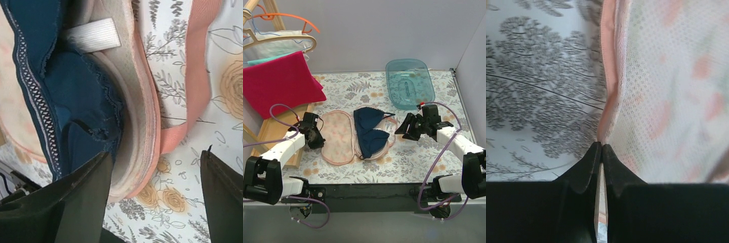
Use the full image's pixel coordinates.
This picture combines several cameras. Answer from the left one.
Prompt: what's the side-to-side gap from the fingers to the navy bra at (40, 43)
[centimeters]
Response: Estimate: 10.0 centimeters left.

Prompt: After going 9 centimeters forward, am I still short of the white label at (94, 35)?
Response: yes

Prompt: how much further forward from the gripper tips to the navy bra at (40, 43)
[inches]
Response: 4.7 inches forward.

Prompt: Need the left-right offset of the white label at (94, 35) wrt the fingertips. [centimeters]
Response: Maybe 5.1 centimeters left.

